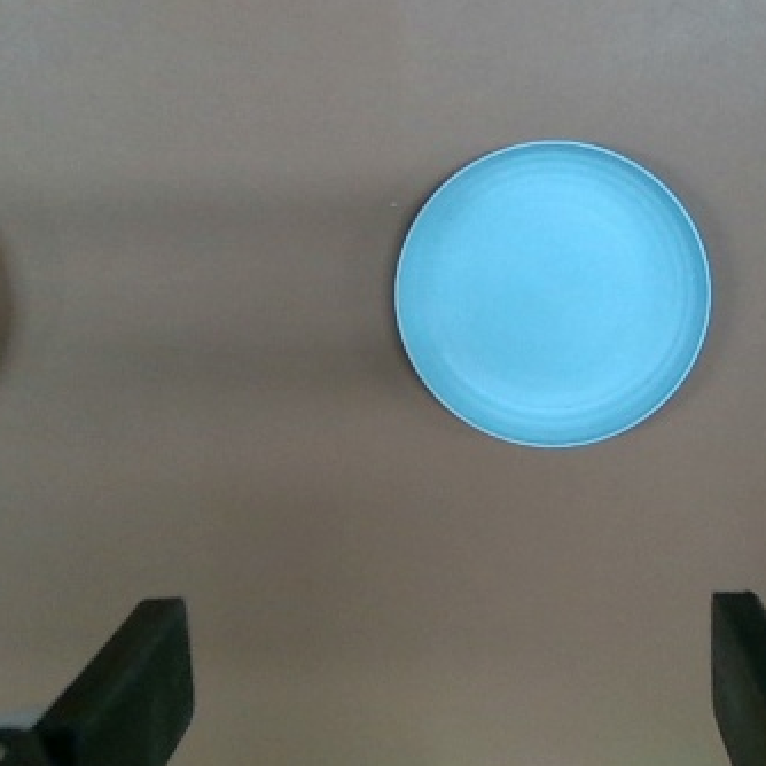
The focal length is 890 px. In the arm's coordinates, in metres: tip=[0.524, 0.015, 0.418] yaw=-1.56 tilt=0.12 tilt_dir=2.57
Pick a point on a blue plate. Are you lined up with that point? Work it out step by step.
Blue plate: at (556, 274)
Spot straight below the gripper: (530, 238)
Offset right in the image ≈ 0.017 m
Offset up in the image ≈ -0.023 m
Image right, in the arm's axes = (cos(yaw), sin(yaw)) = (cos(-1.56), sin(-1.56)) = (0.011, -1.000)
Image up, in the arm's axes = (-sin(yaw), cos(yaw)) = (1.000, 0.011)
Move = offset right · image right + offset up · image up = 0.017 · (0.011, -1.000) + (-0.023) · (1.000, 0.011) = (-0.023, -0.017) m
Goal = tip + move = (0.524, 0.015) + (-0.023, -0.017) = (0.501, -0.002) m
Length of the move = √((-0.023)² + (-0.017)²) = 0.029 m
Lined up (within 0.02 m)? 0.029 ≥ 0.02, so no
